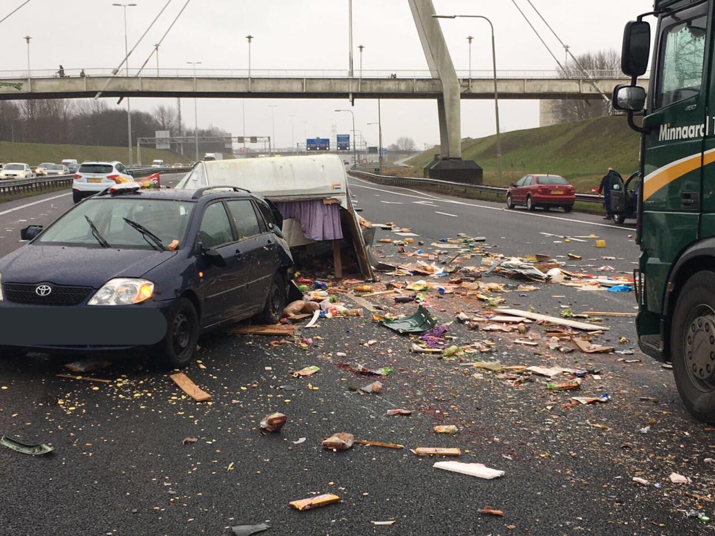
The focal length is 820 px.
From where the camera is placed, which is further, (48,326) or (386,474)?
(48,326)

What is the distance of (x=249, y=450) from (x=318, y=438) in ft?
1.60

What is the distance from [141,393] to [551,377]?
343 centimetres

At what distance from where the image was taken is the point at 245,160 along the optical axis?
13.4 metres

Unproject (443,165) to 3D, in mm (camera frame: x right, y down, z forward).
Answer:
(6204, -7369, 59094)

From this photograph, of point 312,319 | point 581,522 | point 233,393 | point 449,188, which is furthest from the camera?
point 449,188

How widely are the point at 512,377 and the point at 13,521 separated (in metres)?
4.42

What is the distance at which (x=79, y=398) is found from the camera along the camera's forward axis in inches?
240

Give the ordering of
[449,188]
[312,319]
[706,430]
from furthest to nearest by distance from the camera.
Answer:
[449,188], [312,319], [706,430]

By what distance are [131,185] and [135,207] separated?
70 centimetres

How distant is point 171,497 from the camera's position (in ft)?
13.9

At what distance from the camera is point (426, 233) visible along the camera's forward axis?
75.3ft

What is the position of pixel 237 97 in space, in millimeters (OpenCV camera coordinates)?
(-9492, -13411, 64812)

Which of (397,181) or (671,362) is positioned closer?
(671,362)

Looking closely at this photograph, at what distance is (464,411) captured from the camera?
19.6ft

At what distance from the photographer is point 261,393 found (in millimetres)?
6422

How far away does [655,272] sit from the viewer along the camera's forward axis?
596 centimetres

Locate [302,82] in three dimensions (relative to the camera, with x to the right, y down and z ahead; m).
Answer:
(-4.21, -14.18, 62.94)

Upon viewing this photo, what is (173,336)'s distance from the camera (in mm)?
6973

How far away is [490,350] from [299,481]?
4165mm

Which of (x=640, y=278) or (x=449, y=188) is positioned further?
(x=449, y=188)

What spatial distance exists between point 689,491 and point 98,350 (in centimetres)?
446

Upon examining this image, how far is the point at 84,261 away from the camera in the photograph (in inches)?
279
